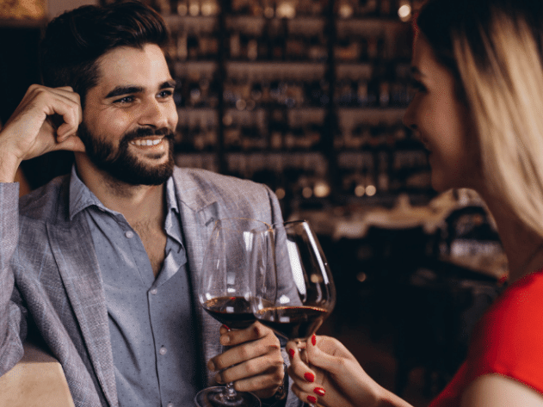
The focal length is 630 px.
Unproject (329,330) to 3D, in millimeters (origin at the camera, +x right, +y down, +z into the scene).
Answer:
(384, 861, 4293)

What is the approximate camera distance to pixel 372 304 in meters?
4.58

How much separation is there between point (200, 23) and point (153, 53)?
425 centimetres

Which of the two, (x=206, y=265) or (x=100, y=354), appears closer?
(x=206, y=265)

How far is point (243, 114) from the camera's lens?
18.5 feet

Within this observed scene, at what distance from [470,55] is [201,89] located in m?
4.75

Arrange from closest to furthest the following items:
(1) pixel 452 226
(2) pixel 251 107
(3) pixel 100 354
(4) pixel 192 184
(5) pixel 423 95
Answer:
(5) pixel 423 95, (3) pixel 100 354, (4) pixel 192 184, (1) pixel 452 226, (2) pixel 251 107

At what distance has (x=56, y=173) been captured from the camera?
165 cm

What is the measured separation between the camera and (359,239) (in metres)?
4.36

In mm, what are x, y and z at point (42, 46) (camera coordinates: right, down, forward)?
(-577, -399, 1545)

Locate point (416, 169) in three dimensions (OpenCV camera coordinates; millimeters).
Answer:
(1308, -304, 5960)

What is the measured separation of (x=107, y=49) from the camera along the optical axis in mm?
1427

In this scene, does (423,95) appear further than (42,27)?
No

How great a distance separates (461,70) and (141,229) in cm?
86

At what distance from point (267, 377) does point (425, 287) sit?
8.70 ft

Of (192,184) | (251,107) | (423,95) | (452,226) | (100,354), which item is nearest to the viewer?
(423,95)

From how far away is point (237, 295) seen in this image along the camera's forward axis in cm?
103

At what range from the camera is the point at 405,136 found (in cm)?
601

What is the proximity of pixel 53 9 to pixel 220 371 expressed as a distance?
3.09 ft

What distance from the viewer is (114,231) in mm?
1423

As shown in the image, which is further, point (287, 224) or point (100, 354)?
point (100, 354)

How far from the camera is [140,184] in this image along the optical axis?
1456mm

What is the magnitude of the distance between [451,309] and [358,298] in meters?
1.11
